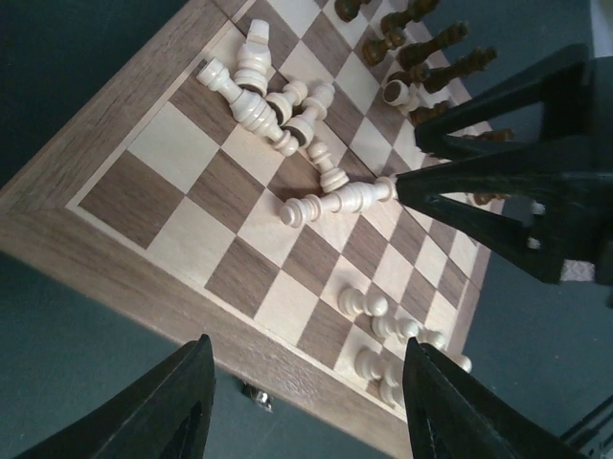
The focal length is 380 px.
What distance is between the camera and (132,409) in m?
0.058

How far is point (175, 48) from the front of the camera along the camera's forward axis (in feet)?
0.558

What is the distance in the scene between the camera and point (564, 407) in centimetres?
46.0

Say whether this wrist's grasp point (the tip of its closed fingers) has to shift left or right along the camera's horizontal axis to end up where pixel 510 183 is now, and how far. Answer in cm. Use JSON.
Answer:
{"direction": "right", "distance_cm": 7.3}

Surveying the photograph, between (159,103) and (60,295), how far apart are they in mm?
93

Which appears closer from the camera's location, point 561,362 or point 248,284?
point 248,284

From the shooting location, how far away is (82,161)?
0.145 metres

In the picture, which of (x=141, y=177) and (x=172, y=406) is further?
(x=141, y=177)

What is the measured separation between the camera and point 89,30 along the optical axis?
172 millimetres

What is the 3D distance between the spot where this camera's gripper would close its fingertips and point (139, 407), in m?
0.046

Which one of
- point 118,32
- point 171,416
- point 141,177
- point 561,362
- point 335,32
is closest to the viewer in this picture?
point 171,416

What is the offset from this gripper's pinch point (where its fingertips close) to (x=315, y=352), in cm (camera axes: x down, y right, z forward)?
(3.3, 0.3, 11.1)

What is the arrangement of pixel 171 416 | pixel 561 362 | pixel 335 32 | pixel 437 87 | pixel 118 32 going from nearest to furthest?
pixel 171 416 < pixel 118 32 < pixel 335 32 < pixel 437 87 < pixel 561 362

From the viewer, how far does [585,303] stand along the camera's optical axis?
0.528 m

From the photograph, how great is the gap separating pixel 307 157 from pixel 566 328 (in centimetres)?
45.9

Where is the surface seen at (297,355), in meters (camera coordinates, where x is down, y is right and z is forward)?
(0.066, -0.006, 0.200)

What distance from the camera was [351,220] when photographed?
9.00 inches

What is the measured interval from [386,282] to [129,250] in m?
0.156

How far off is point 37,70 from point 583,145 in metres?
0.214

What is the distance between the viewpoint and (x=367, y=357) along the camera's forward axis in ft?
0.729

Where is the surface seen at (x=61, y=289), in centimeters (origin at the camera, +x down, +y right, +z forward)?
(2.4, -10.5, 15.8)

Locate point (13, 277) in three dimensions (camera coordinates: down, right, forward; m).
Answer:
(0.018, -0.118, 0.149)

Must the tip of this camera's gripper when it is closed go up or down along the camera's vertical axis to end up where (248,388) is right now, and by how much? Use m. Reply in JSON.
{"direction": "down", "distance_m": 0.051}

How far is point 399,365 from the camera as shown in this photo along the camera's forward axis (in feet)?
0.675

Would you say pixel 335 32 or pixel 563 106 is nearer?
pixel 563 106

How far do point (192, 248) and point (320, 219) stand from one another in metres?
0.075

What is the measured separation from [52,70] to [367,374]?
220 mm
